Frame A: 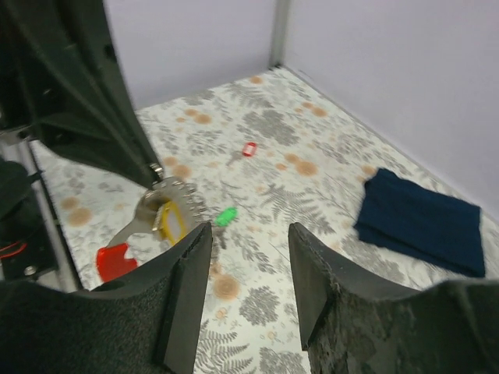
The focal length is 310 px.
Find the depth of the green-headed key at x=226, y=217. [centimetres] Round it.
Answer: 56 cm
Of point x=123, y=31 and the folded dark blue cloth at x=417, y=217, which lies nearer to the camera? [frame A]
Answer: the folded dark blue cloth at x=417, y=217
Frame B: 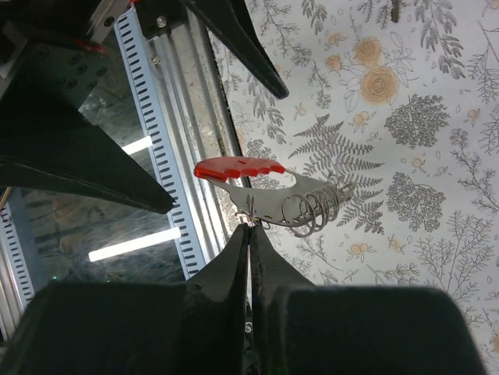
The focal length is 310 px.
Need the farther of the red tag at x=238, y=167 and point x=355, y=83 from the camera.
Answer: point x=355, y=83
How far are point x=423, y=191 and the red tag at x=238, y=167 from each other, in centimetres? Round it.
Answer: 24 cm
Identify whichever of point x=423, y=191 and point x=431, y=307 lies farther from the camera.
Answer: point x=423, y=191
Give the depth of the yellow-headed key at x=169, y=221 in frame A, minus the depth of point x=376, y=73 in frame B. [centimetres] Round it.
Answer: -14 cm
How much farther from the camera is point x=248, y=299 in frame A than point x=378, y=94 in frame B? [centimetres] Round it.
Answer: 12 cm
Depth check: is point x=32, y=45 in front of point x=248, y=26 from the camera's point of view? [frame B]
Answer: yes
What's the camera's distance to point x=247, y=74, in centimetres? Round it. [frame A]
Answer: 97 cm
